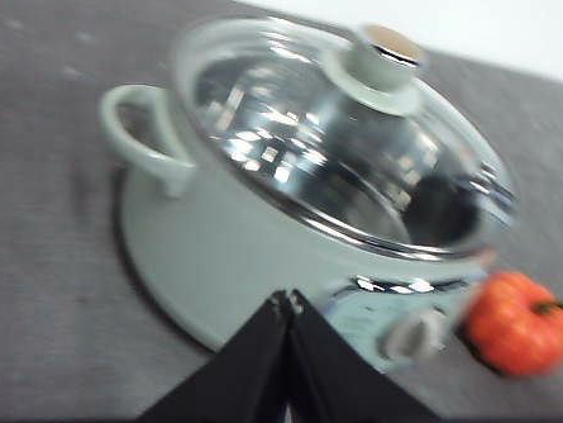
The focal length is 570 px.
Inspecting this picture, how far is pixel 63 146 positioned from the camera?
1.500ft

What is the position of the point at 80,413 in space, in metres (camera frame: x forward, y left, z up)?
(0.310, 0.106, -0.107)

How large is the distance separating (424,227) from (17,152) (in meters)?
0.312

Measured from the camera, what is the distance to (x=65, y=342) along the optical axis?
0.336 meters

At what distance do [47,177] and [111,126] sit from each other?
15.6cm

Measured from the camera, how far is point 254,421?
0.088 metres

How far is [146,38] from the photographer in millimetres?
637

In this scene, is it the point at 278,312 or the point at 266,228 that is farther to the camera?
the point at 266,228

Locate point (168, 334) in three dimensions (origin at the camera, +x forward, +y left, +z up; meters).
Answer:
(0.365, 0.071, -0.078)

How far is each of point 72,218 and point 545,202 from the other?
0.563m

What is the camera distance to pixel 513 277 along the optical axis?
0.464m

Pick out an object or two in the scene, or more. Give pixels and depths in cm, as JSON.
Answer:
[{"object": "pumpkin", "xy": [519, 324], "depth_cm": 43.3}]

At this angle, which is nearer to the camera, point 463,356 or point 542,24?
point 463,356

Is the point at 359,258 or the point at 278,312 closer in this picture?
the point at 278,312

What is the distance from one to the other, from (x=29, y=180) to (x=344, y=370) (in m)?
0.379

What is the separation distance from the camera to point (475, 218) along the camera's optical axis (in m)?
0.378

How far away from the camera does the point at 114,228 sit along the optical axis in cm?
41.4

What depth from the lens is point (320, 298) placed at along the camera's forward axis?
0.298m
